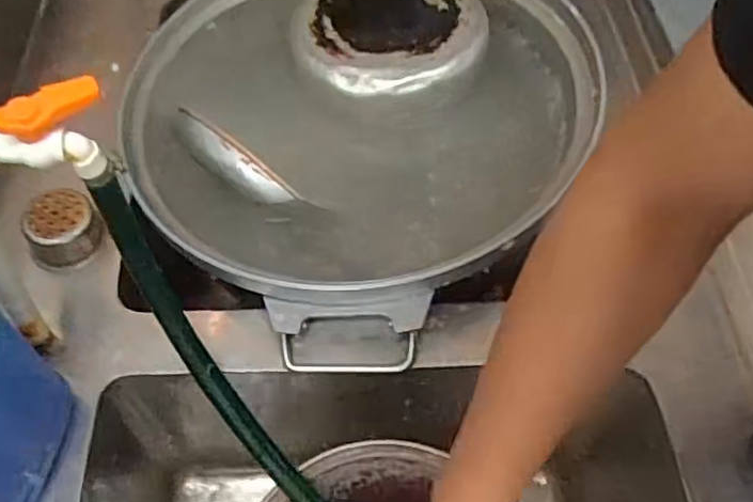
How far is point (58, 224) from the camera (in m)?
0.597
